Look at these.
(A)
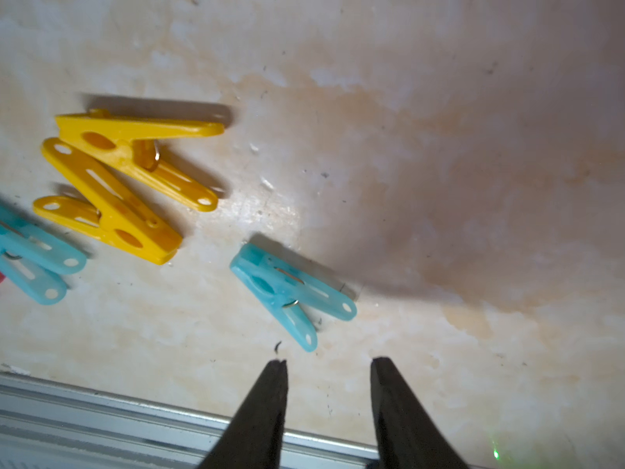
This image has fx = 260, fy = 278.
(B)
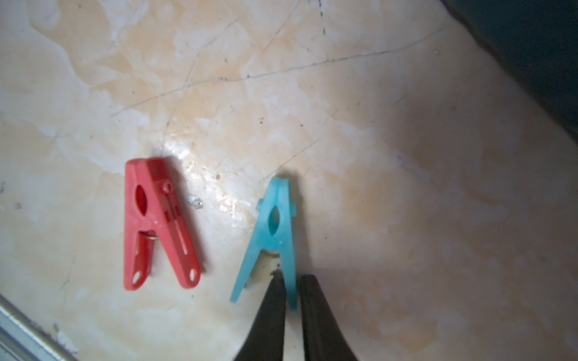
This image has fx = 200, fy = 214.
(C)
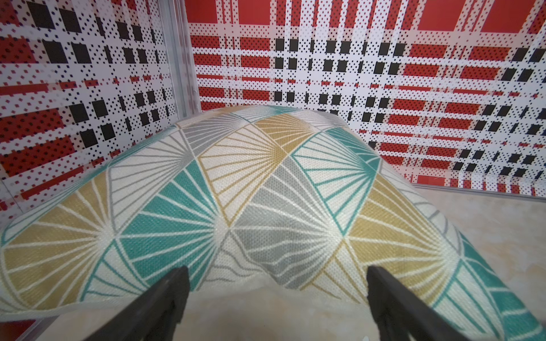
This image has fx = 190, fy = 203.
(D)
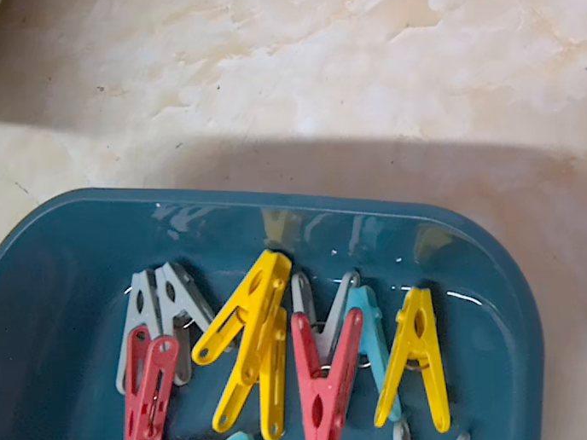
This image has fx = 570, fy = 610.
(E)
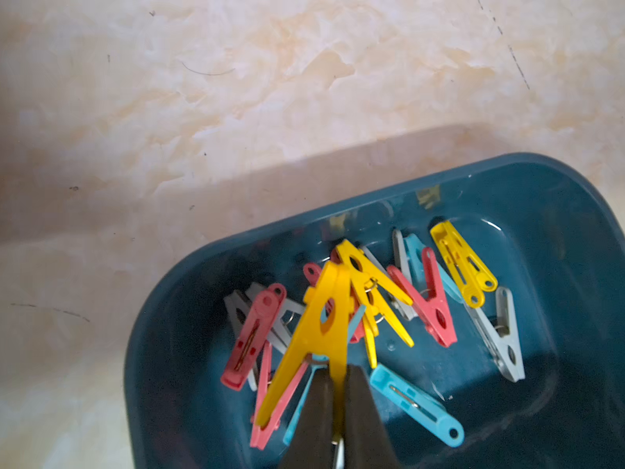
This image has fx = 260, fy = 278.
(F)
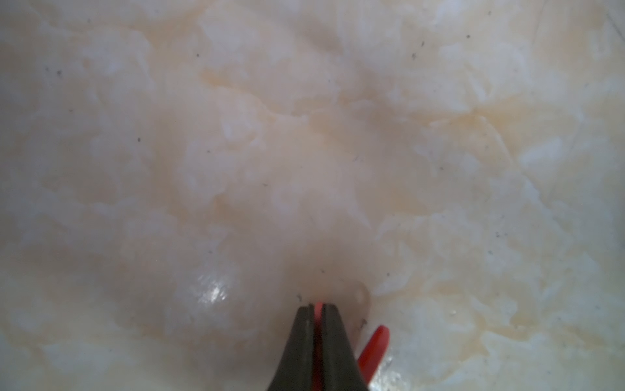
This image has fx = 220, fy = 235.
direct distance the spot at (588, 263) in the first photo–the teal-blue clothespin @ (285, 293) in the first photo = 12.3 centimetres
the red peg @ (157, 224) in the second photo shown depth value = 8.4 centimetres
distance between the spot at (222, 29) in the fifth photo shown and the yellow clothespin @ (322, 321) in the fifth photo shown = 23.1 centimetres
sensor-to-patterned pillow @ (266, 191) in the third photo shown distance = 14.3 centimetres
